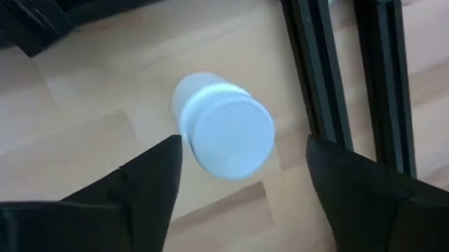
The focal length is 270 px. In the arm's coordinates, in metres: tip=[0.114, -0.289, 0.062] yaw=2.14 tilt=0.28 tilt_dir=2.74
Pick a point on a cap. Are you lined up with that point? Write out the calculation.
Cap: pixel (231, 138)
Where the gripper would land: (250, 148)
Offset right in the picture: about -0.008 m
Offset up in the picture: about 0.005 m
Picture right, in the arm's axes = (cos(yaw), sin(yaw)) = (cos(2.14), sin(2.14)) = (-0.539, 0.842)
Picture up, in the arm's axes = (-sin(yaw), cos(yaw)) = (-0.842, -0.539)
Move = offset right * picture right + offset up * picture up = -0.008 * (-0.539, 0.842) + 0.005 * (-0.842, -0.539) = (0.000, -0.009) m
New position = tip + move = (0.114, -0.289) + (0.000, -0.009) = (0.114, -0.298) m
Distance to move = sqrt(0.000^2 + (-0.009)^2) = 0.009 m
Lined up (within 0.02 m)? 0.009 < 0.02, so yes
